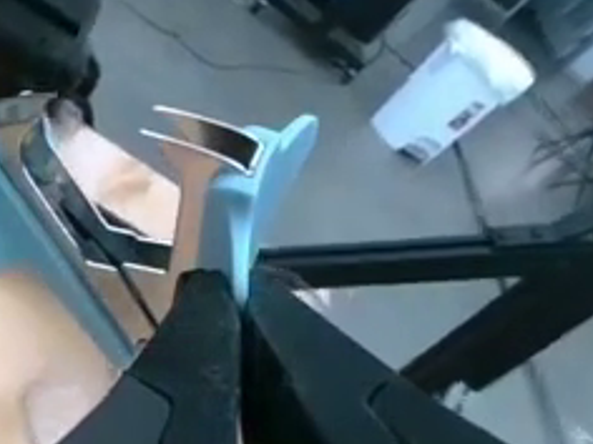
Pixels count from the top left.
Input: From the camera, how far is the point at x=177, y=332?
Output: 8.5 centimetres.
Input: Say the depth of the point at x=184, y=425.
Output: Depth: 6.6 centimetres.
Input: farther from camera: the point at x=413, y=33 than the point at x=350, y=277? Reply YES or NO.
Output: YES.
